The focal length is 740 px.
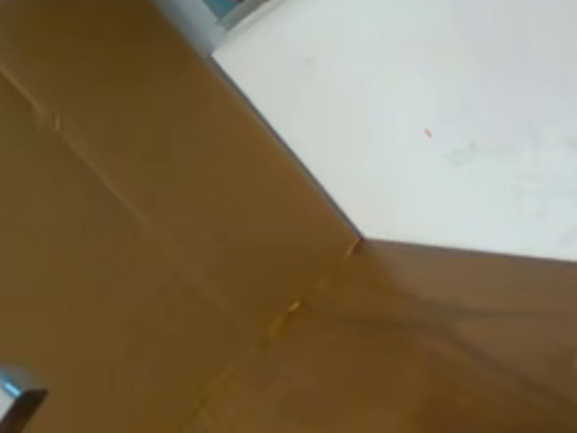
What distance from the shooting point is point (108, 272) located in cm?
98.9

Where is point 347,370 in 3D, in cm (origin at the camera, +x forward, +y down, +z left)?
(83.2, 17.0, -6.4)

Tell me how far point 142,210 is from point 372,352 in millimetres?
375

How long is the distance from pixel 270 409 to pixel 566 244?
392 mm

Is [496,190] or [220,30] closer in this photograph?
[496,190]

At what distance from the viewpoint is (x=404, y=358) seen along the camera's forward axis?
2.554 ft

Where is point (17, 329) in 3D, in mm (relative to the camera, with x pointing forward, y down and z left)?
(949, 147, 354)

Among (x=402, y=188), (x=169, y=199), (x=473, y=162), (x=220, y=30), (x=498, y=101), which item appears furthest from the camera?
(x=169, y=199)

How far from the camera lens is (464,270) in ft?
2.743

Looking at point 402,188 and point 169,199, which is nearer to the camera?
point 402,188

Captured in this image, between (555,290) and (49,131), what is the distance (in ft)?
2.114

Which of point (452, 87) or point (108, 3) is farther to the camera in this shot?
point (108, 3)

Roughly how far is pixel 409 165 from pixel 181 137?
349 millimetres

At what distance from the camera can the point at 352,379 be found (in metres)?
0.815

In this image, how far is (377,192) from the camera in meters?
0.943

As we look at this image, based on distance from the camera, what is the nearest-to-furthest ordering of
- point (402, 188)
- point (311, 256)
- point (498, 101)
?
point (498, 101), point (402, 188), point (311, 256)

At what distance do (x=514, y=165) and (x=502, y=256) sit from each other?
16.8 centimetres

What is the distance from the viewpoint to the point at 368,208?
101.2 cm

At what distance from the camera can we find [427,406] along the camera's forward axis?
689 millimetres

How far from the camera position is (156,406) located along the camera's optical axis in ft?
3.324

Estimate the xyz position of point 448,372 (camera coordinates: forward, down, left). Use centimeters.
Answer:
(70.9, 14.6, -14.9)

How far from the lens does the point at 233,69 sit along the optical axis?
3.288ft

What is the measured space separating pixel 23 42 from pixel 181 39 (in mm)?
211
